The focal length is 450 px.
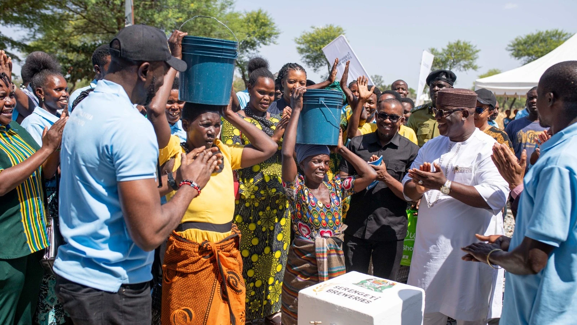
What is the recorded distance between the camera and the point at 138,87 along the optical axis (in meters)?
2.06

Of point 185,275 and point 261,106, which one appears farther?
point 261,106

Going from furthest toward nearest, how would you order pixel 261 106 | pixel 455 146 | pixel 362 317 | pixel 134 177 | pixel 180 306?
1. pixel 261 106
2. pixel 455 146
3. pixel 180 306
4. pixel 362 317
5. pixel 134 177

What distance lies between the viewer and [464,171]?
11.6 ft

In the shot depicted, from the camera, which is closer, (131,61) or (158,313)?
(131,61)

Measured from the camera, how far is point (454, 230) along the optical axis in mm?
3529

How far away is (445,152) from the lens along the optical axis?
12.1ft

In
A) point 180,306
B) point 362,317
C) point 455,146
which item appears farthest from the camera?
point 455,146

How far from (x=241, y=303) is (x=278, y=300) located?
1.55 metres

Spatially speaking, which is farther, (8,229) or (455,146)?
(455,146)

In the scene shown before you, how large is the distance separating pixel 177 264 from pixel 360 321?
1239 millimetres

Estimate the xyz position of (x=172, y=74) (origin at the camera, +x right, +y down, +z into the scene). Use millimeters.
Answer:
(-727, -552, 2834)

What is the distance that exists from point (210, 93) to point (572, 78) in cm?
209

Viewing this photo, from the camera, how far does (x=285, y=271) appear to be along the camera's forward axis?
400 centimetres

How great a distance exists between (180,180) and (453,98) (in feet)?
7.28

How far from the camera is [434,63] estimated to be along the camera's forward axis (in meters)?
47.2

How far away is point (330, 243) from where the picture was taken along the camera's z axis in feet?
12.0

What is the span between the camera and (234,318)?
9.87ft

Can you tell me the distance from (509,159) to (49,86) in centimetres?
408

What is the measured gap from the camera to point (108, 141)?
1.88 meters

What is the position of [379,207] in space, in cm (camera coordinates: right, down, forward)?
(85, 42, 418)

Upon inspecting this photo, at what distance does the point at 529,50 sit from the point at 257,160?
169 ft

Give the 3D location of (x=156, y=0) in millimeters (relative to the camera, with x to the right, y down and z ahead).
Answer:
(-6046, -7435, 20672)
